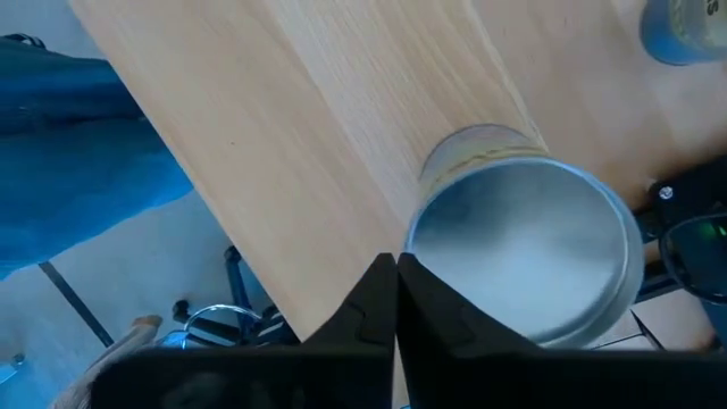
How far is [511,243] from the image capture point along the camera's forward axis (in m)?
0.130

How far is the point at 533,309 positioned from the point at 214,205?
0.640ft

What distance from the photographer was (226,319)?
1.521 metres

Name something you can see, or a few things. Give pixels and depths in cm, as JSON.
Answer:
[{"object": "can", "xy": [523, 250], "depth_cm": 13.0}]

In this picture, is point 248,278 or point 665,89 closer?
point 665,89

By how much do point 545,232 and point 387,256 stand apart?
63mm

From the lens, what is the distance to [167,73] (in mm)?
219

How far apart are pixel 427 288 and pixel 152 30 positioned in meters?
0.223

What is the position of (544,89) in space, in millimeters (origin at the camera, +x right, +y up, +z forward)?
(154, 96, 313)

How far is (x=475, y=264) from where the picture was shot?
13.3 cm

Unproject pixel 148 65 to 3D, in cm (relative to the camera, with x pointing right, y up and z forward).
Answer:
(-12.8, 8.2, 22.1)

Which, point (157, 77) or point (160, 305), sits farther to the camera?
point (160, 305)

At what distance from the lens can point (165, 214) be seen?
4.869 ft

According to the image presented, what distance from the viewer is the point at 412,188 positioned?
0.689 ft

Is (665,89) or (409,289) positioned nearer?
(409,289)

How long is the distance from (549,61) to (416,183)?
190mm

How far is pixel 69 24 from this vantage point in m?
1.289

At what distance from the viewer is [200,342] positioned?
144.9 centimetres
